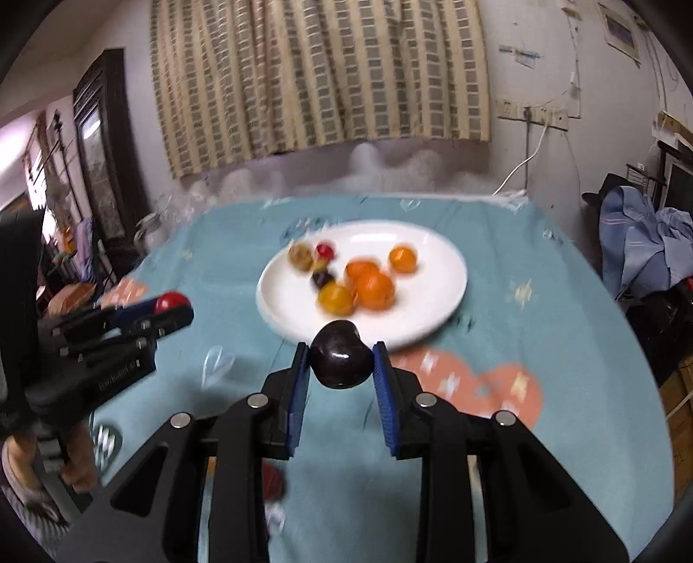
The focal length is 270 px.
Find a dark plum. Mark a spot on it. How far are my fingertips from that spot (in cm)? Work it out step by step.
Where the fingertips would meet: pixel (345, 356), depth: about 12.9 cm
Dark plum: pixel (341, 358), depth: about 11.6 cm
Forward = object depth - fingertip depth = 11.6 - 12.9 = -1.3 cm
Right of the fingertips: about -0.2 cm
Down from the fingertips: about -0.3 cm
Straight-line distance = sqrt(forward^2 + right^2 + down^2) = sqrt((-1.3)^2 + (-0.2)^2 + (-0.3)^2) = 1.3 cm
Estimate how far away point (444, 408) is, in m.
0.070
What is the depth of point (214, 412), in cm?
21.6
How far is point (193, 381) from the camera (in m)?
0.247
